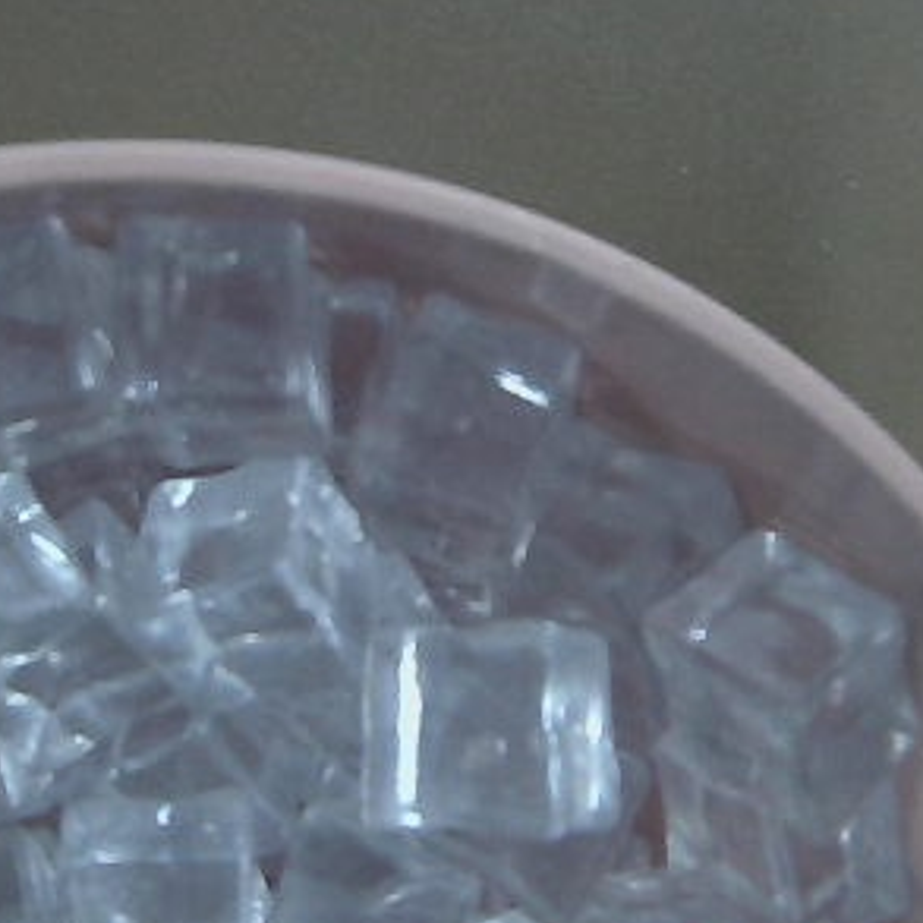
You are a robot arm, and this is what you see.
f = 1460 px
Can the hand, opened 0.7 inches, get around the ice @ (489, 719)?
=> no
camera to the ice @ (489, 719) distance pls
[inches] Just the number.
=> 6.6
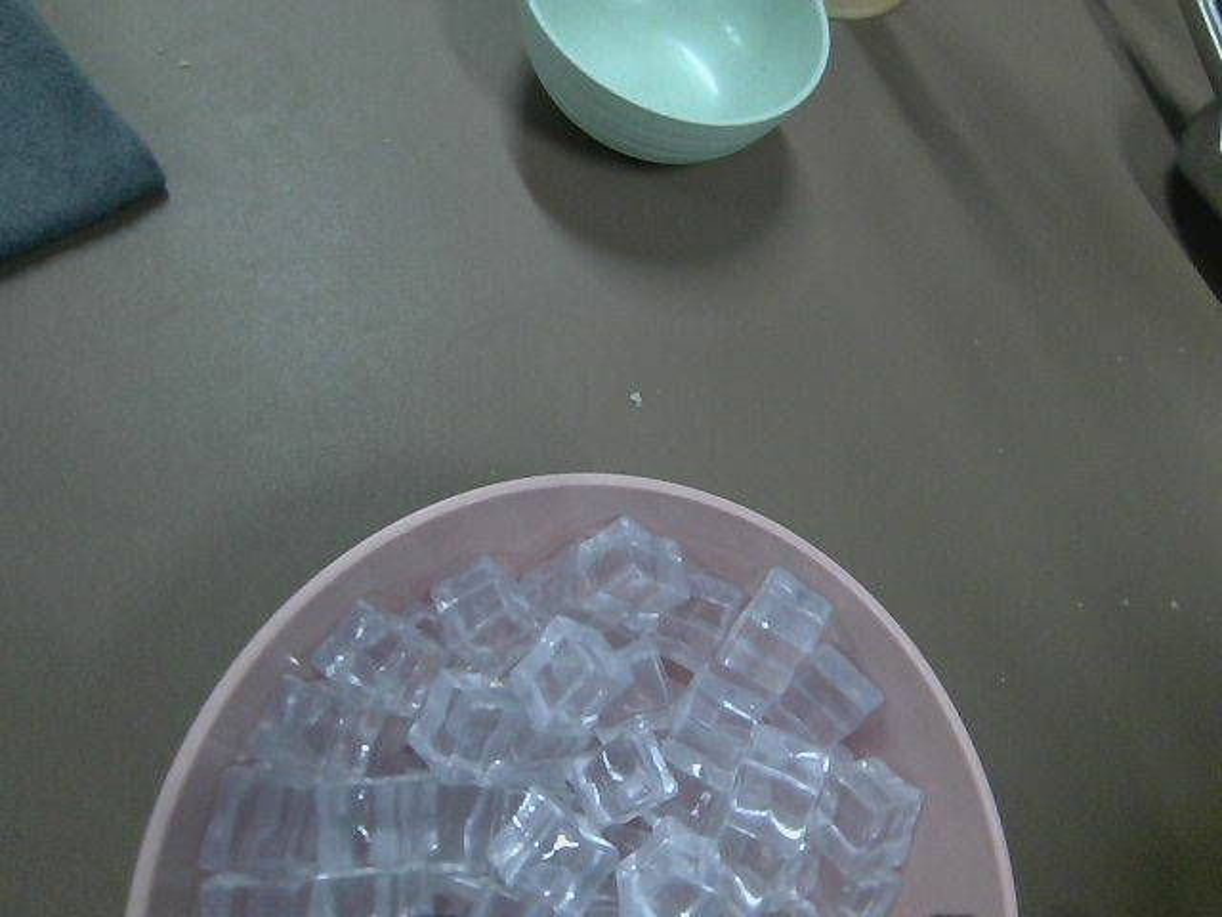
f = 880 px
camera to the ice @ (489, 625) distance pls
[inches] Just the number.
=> 9.4
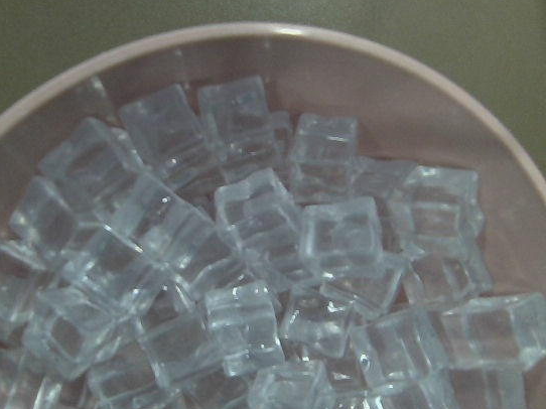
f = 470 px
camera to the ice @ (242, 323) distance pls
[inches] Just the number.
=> 6.3
